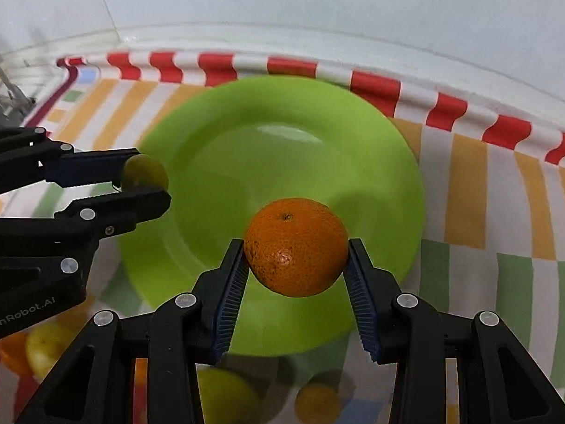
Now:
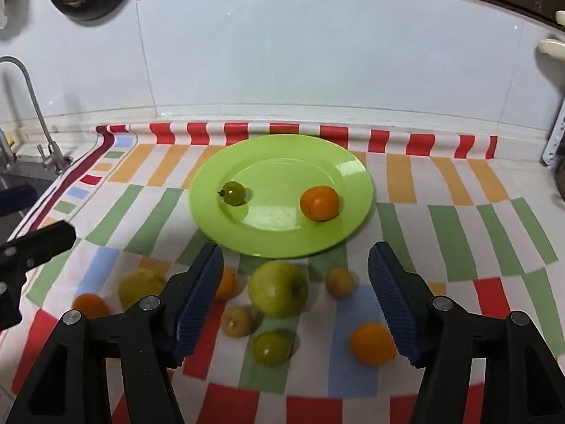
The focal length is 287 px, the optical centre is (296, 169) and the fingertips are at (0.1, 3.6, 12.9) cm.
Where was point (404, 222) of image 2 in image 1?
[456, 283]
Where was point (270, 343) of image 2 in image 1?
out of view
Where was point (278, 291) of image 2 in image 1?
out of view
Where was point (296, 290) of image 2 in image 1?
out of view
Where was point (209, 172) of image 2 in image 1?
[165, 134]
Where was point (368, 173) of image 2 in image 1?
[420, 169]
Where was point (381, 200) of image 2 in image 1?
[432, 233]
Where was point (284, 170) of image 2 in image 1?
[279, 147]
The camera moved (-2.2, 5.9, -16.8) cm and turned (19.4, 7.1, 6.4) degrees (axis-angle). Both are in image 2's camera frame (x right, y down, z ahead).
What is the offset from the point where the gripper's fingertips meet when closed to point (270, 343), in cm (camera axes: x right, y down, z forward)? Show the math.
In image 1: out of view, so can't triangulate
Depth ≈ 18.3 cm
Right of the camera ≈ -1.9 cm
Down from the camera ≈ 12.8 cm
From the fingertips = (right, down, depth) − fingertips = (-1.9, 12.8, 18.3) − (0.1, 3.6, 12.9) = (-2.0, 9.2, 5.4) cm
Between the fingers? no
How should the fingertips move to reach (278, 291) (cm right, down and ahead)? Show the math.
In image 1: out of view, so can't triangulate
Depth ≈ 20.3 cm
Right of the camera ≈ -1.3 cm
Down from the camera ≈ 9.2 cm
From the fingertips = (right, down, depth) − fingertips = (-1.3, 9.2, 20.3) − (0.1, 3.6, 12.9) = (-1.4, 5.6, 7.4) cm
Between the fingers? no
